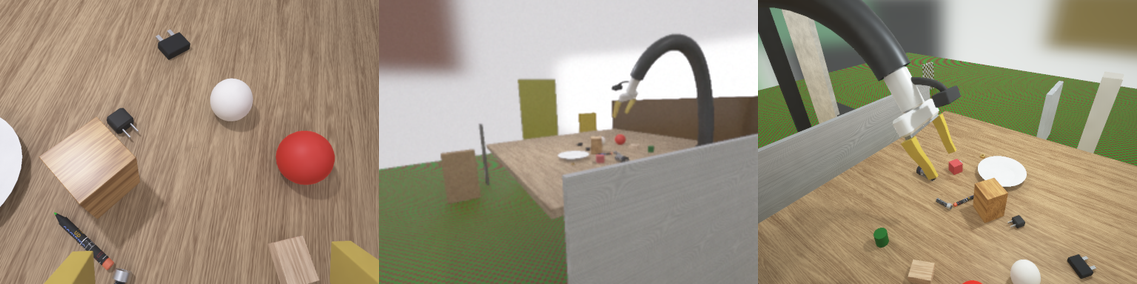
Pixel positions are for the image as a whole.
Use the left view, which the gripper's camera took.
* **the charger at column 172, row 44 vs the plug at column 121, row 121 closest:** The plug
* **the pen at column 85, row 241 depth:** 282 mm
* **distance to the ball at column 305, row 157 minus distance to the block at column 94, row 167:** 59 mm
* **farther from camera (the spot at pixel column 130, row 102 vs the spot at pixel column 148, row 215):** The spot at pixel column 130, row 102
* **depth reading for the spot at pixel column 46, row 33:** 400 mm
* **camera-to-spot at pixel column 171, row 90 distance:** 387 mm
